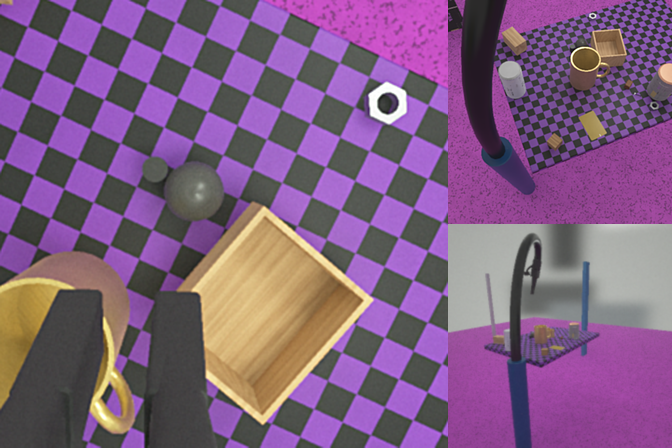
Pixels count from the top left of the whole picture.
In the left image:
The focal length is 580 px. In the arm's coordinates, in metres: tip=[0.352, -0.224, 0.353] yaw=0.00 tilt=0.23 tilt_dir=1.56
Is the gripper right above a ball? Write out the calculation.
Ball: at (194, 191)
Spot straight below the gripper: (164, 213)
Offset right in the picture ≈ 0.021 m
Offset up in the picture ≈ 0.018 m
Picture right, in the arm's axes = (cos(yaw), sin(yaw)) = (cos(0.00), sin(0.00)) = (1.000, 0.000)
Picture up, in the arm's axes = (-sin(yaw), cos(yaw)) = (0.000, 1.000)
Move = offset right × picture right + offset up × picture up = 0.021 × (1.000, 0.000) + 0.018 × (0.000, 1.000) = (0.021, 0.018) m
New position = tip + move = (0.352, -0.224) + (0.021, 0.018) = (0.373, -0.206) m
Length of the move = √(0.021² + 0.018²) = 0.028 m
Lined up (within 0.02 m)? 0.028 ≥ 0.02, so no
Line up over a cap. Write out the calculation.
Cap: at (155, 169)
Spot straight below the gripper: (164, 213)
Offset right in the picture ≈ -0.006 m
Offset up in the picture ≈ 0.033 m
Picture right, in the arm's axes = (cos(yaw), sin(yaw)) = (cos(0.00), sin(0.00)) = (1.000, 0.000)
Picture up, in the arm's axes = (-sin(yaw), cos(yaw)) = (0.000, 1.000)
Move = offset right × picture right + offset up × picture up = -0.006 × (1.000, 0.000) + 0.033 × (0.000, 1.000) = (-0.006, 0.033) m
New position = tip + move = (0.352, -0.224) + (-0.006, 0.033) = (0.346, -0.191) m
Length of the move = √((-0.006)² + 0.033²) = 0.034 m
Lined up before the move (within 0.02 m)? 0.034 ≥ 0.02, so no
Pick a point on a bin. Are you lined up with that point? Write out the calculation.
Bin: at (268, 309)
Spot straight below the gripper: (164, 213)
Offset right in the picture ≈ 0.082 m
Offset up in the picture ≈ -0.071 m
Picture right, in the arm's axes = (cos(yaw), sin(yaw)) = (cos(0.00), sin(0.00)) = (1.000, 0.000)
Picture up, in the arm's axes = (-sin(yaw), cos(yaw)) = (0.000, 1.000)
Move = offset right × picture right + offset up × picture up = 0.082 × (1.000, 0.000) + (-0.071) × (0.000, 1.000) = (0.082, -0.071) m
New position = tip + move = (0.352, -0.224) + (0.082, -0.071) = (0.434, -0.295) m
Length of the move = √(0.082² + (-0.071)²) = 0.108 m
Lined up (within 0.02 m)? 0.108 ≥ 0.02, so no
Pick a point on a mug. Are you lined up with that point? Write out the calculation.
Mug: at (18, 324)
Spot straight below the gripper: (164, 213)
Offset right in the picture ≈ -0.108 m
Offset up in the picture ≈ -0.086 m
Picture right, in the arm's axes = (cos(yaw), sin(yaw)) = (cos(0.00), sin(0.00)) = (1.000, 0.000)
Picture up, in the arm's axes = (-sin(yaw), cos(yaw)) = (0.000, 1.000)
Move = offset right × picture right + offset up × picture up = -0.108 × (1.000, 0.000) + (-0.086) × (0.000, 1.000) = (-0.108, -0.086) m
New position = tip + move = (0.352, -0.224) + (-0.108, -0.086) = (0.244, -0.310) m
Length of the move = √((-0.108)² + (-0.086)²) = 0.138 m
Lined up (within 0.02 m)? 0.138 ≥ 0.02, so no
